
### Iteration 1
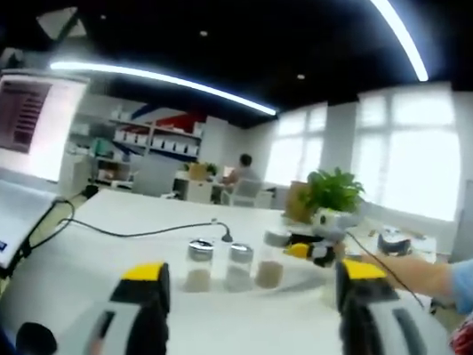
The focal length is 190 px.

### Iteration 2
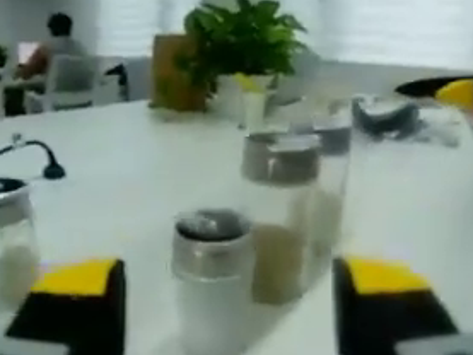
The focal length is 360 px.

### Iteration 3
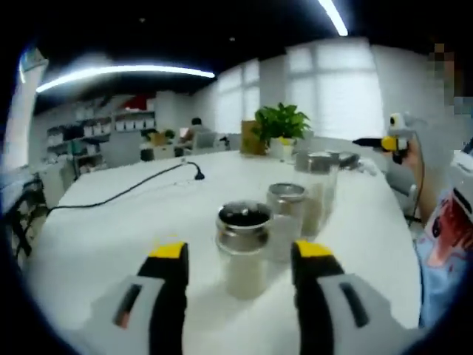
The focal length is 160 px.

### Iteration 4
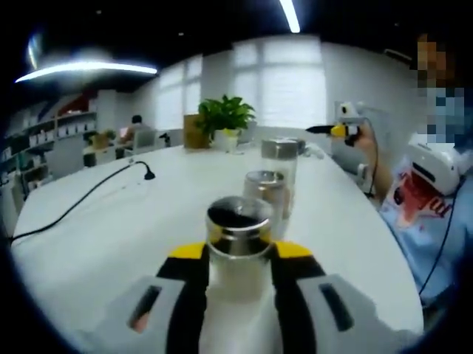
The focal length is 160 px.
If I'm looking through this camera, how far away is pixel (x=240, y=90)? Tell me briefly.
It's roughly 2.48 m from the lens.
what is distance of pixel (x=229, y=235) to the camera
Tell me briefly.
Looks like 0.08 m.
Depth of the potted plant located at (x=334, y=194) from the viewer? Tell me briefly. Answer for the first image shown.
The depth is 0.90 m.
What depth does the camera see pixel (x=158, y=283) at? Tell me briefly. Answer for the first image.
About 0.08 m from the camera.
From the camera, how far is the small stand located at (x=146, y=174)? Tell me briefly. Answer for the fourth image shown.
The camera is 0.41 m from the small stand located at (x=146, y=174).
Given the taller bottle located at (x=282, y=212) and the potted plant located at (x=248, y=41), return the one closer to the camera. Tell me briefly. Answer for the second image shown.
The taller bottle, I think.
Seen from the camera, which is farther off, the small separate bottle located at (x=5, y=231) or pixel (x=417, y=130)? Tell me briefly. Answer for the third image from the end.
Pixel (x=417, y=130) is the farther one.
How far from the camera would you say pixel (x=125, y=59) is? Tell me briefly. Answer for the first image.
Somewhere near 2.67 m.
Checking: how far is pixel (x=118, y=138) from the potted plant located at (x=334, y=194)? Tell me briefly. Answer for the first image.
I get 5.16 m.
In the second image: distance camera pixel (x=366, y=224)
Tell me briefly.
0.39 m, roughly.
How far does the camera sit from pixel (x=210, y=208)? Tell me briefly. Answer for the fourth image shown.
Pixel (x=210, y=208) sits about 0.10 m away.
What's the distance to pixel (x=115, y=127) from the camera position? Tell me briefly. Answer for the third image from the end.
Maybe 0.91 m.
